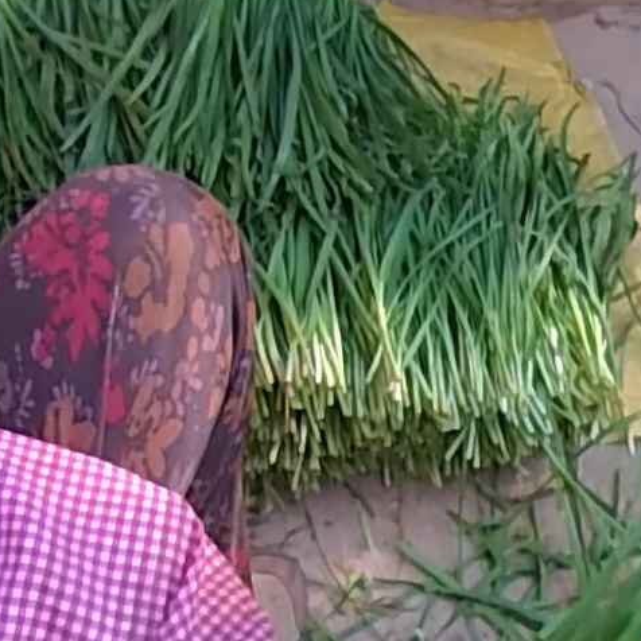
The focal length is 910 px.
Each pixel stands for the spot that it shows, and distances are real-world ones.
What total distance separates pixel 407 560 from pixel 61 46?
0.522 metres

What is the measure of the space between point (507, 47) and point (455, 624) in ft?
2.103

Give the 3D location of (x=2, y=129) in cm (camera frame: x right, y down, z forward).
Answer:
(-26.2, -15.8, 74.6)

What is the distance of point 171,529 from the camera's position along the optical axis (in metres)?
0.399

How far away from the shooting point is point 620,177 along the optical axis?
92.1 centimetres

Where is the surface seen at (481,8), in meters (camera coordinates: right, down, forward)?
(0.197, -0.381, 1.089)

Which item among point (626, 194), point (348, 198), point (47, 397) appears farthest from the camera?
point (626, 194)

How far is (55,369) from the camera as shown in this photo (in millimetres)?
416

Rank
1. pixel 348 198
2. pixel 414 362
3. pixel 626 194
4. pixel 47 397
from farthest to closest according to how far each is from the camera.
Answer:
pixel 626 194 → pixel 348 198 → pixel 414 362 → pixel 47 397

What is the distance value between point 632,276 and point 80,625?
2.211 feet

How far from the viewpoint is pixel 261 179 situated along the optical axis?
2.407ft

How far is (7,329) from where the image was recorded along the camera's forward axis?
0.421 metres

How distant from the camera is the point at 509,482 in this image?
780mm

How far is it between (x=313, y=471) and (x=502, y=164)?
35.1 centimetres

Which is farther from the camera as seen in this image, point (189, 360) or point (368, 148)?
point (368, 148)

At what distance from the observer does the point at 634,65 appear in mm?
1061

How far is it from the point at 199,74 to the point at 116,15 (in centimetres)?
9.9

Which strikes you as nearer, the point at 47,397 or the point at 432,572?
the point at 47,397

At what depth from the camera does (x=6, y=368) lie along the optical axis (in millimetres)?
416

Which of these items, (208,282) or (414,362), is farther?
(414,362)

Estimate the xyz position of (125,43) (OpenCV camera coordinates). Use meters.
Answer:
(-0.170, -0.242, 0.784)

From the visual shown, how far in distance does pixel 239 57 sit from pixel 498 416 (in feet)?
1.247

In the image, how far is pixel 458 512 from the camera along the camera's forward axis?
76.7 cm
